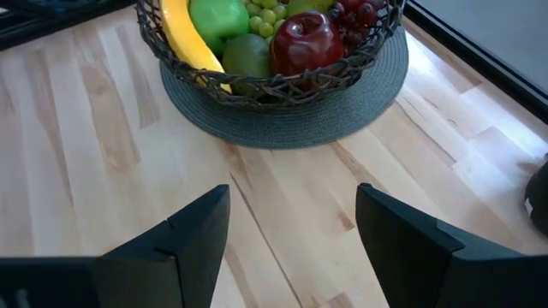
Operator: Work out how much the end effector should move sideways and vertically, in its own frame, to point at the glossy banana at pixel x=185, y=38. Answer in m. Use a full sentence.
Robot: The alignment correction needed for the glossy banana at pixel x=185, y=38 in the gripper's frame is 0.112 metres to the left and 0.068 metres up.
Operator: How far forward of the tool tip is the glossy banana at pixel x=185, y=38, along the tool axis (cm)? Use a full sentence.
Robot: The approach-axis offset between the TCP and the glossy banana at pixel x=185, y=38 is 24.6 centimetres.
